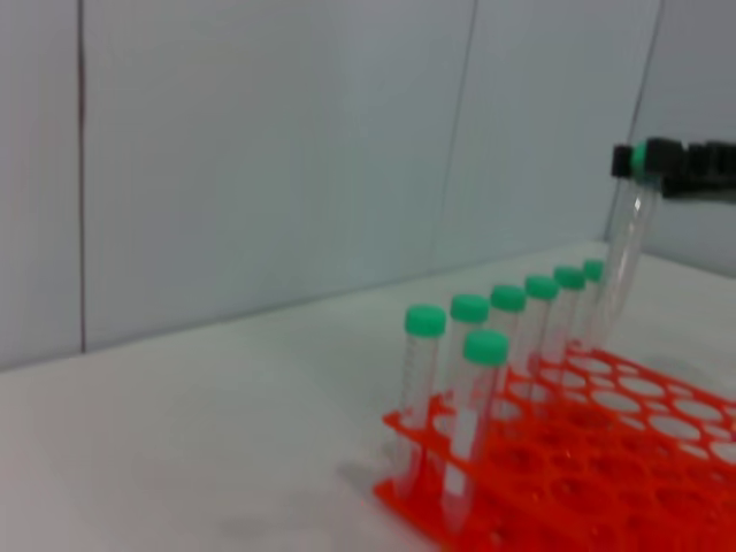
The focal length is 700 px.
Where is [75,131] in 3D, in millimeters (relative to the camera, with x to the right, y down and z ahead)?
(-191, -99, 475)

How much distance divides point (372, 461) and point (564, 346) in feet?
0.486

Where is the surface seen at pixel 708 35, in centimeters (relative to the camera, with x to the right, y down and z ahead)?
(43.7, -30.6, 88.6)

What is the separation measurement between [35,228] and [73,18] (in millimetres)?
139

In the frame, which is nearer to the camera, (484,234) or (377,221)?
(377,221)

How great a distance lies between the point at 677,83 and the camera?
0.919m

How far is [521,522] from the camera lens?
365 mm

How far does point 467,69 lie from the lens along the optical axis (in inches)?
27.90

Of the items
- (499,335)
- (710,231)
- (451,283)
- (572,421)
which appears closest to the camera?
(499,335)

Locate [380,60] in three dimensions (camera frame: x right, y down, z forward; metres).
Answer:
(0.018, -0.196, 0.629)

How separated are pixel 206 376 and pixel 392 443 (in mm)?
147

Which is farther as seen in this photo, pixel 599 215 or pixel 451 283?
pixel 599 215

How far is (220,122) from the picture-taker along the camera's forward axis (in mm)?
543

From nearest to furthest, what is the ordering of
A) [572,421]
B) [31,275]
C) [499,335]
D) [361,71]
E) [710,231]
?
1. [499,335]
2. [572,421]
3. [31,275]
4. [361,71]
5. [710,231]

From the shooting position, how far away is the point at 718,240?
91.2cm

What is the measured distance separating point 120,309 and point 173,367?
68 millimetres

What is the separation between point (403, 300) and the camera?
69.6cm

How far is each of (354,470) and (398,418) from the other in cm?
6.1

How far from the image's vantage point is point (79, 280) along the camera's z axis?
511mm

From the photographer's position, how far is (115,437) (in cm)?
42.2

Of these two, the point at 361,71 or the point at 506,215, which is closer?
the point at 361,71

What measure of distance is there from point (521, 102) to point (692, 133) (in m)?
0.282

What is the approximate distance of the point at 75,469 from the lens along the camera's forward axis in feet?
1.280
